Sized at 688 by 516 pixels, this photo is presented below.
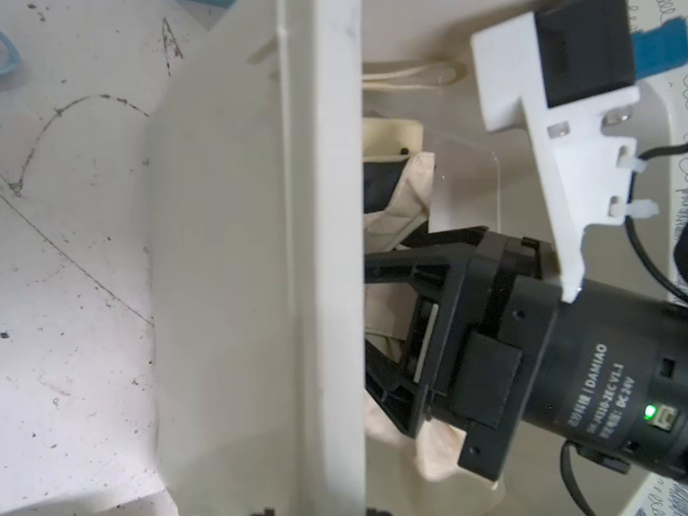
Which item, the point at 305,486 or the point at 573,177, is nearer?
the point at 305,486

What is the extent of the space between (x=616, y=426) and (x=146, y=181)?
0.205 metres

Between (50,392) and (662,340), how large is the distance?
22.4 cm

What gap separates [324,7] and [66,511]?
200mm

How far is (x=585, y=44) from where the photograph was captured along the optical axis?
14.2 centimetres

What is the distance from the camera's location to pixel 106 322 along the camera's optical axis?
0.606ft

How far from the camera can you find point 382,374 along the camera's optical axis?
167 mm

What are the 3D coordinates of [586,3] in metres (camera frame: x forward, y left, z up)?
(0.142, -0.072, 0.071)

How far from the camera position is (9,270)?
6.34 inches

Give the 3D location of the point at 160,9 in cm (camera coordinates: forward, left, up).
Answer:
(20.7, 8.5, 10.6)

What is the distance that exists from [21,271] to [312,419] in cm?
14.9

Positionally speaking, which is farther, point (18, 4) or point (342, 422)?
point (18, 4)

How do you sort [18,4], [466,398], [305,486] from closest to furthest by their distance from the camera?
[305,486] < [466,398] < [18,4]

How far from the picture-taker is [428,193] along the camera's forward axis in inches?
7.62

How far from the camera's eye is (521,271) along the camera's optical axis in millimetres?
154

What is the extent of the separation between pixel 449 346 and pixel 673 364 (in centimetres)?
7.0

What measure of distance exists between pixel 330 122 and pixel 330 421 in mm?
48

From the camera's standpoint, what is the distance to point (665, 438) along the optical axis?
14.3 centimetres

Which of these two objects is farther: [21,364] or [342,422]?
[21,364]

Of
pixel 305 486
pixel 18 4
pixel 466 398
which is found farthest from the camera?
pixel 18 4

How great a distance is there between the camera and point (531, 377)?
0.450 feet

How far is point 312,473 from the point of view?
76mm

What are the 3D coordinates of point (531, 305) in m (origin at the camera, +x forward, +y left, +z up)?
(0.137, -0.056, -0.014)
